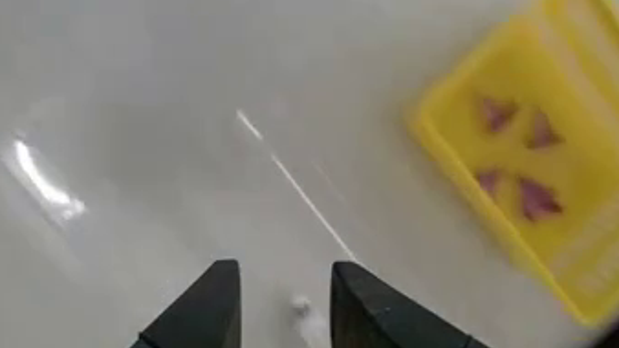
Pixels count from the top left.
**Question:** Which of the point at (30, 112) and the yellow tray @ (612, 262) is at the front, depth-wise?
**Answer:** The point at (30, 112)

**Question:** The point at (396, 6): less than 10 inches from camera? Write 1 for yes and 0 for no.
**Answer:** 0

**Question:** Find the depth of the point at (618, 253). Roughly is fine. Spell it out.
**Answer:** Fourteen inches

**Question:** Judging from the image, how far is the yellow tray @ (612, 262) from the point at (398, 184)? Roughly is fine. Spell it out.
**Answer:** Five inches

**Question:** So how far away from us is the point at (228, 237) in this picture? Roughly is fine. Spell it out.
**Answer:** Thirteen inches

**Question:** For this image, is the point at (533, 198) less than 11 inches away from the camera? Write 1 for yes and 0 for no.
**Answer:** 0

